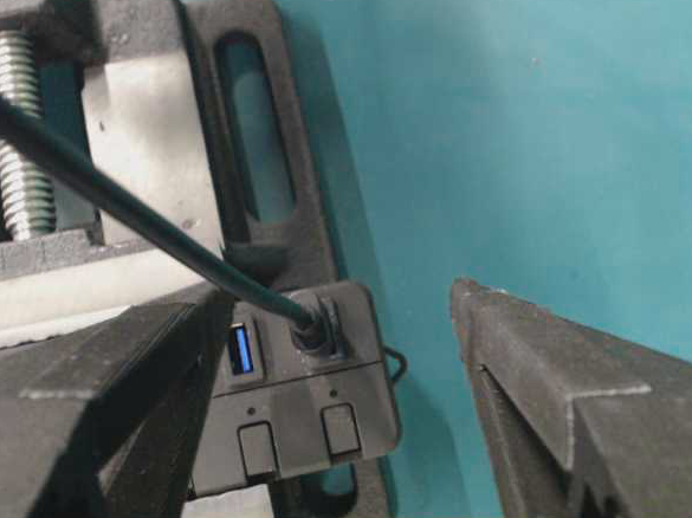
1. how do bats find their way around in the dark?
Most bats use echolocation, making calls and listening for the echoes.
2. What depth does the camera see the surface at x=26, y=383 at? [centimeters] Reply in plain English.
I'd say 9.1 cm.
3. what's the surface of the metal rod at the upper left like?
It has ridged screw threads running along it.
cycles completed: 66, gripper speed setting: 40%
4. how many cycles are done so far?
66 cycles
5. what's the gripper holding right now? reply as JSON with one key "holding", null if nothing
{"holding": null}
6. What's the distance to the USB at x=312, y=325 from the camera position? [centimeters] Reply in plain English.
15.9 cm, roughly.
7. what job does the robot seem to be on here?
Plugging or unplugging a cable
